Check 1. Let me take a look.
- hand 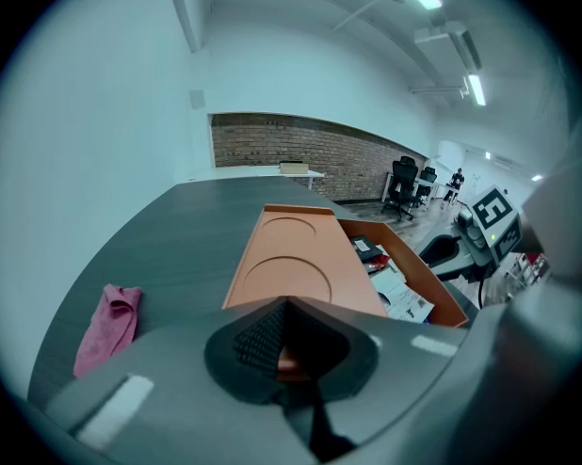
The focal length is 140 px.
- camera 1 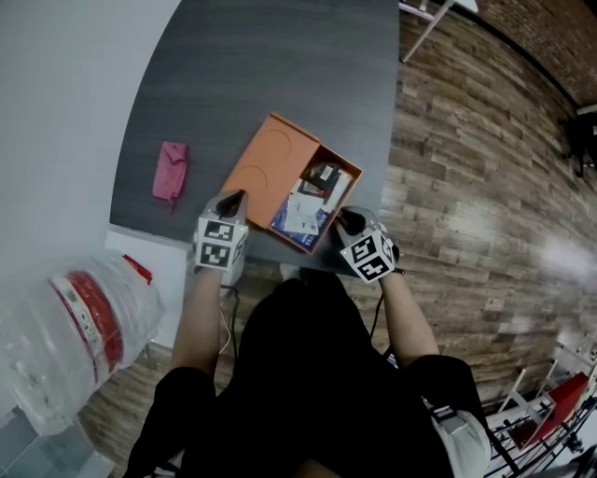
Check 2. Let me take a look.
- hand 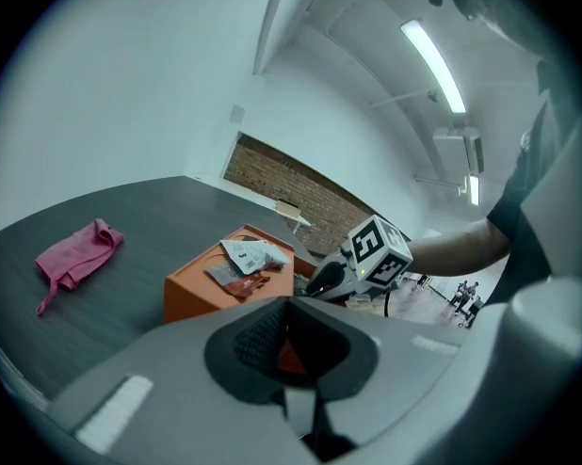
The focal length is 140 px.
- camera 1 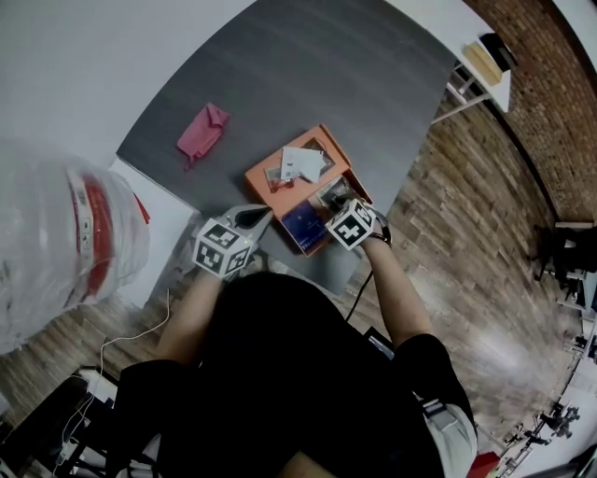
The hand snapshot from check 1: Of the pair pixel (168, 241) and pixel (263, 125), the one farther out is pixel (263, 125).
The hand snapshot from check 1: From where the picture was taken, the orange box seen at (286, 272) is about 142 millimeters away.
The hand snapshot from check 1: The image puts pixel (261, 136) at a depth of 1557 millimeters.
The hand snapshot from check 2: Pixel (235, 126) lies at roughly 1349 millimeters from the camera.
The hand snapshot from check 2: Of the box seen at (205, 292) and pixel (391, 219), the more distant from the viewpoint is pixel (391, 219).
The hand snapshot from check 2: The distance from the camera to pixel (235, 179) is 1759 millimeters.
